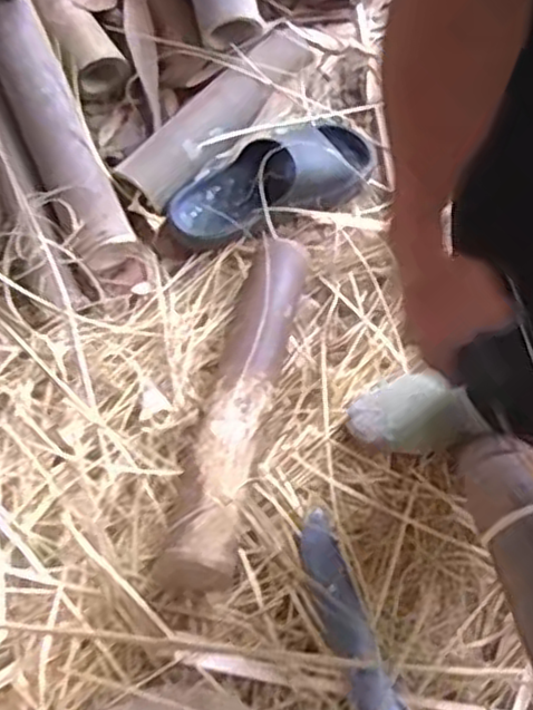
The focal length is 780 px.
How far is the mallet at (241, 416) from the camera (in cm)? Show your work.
Endpoints: (291, 241), (186, 595)
True size ≈ 38.7 cm
Size in pixels = √((291 - 186)² + (595 - 241)²) = 369 px
Distance = focal length × true size / size in pixels = 780 × 38.7 / 369 = 81.8 cm
